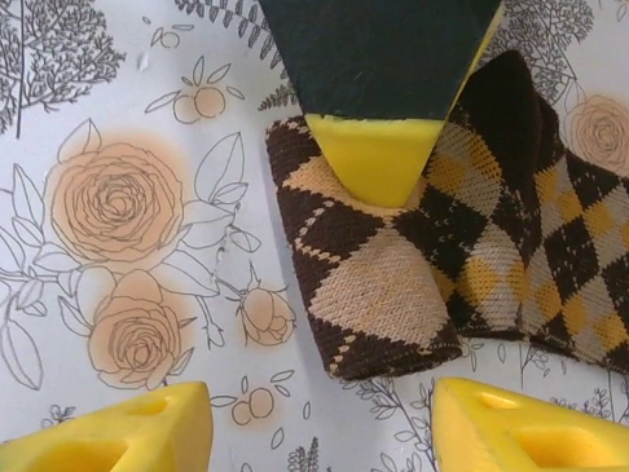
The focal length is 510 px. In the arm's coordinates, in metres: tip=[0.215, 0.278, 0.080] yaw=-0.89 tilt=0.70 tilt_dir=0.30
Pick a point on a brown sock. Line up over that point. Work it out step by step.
Brown sock: pixel (522, 239)
Where the gripper would land: (256, 370)
Error right in the picture: about 0.082 m
Error up in the picture: about 0.039 m
Picture right, in the arm's axes = (cos(yaw), sin(yaw)) = (cos(-0.89), sin(-0.89)) = (0.629, -0.777)
Picture up, in the arm's axes = (-sin(yaw), cos(yaw)) = (0.777, 0.629)
Move = error right * picture right + error up * picture up = 0.082 * (0.629, -0.777) + 0.039 * (0.777, 0.629) = (0.082, -0.039) m
Goal = tip + move = (0.215, 0.278) + (0.082, -0.039) = (0.297, 0.239) m
Distance to move = sqrt(0.082^2 + (-0.039)^2) = 0.091 m
Lined up already (within 0.02 m)? 0.091 >= 0.02, so no
